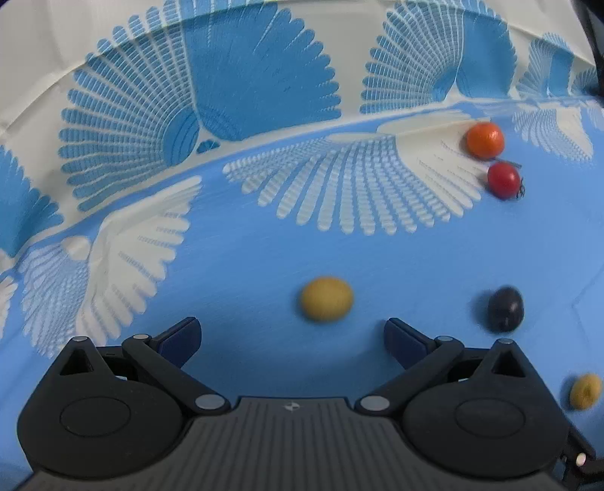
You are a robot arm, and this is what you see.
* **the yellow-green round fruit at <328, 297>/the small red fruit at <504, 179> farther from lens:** The small red fruit
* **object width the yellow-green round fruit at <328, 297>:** 3 cm
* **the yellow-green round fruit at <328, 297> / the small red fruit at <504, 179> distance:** 18 cm
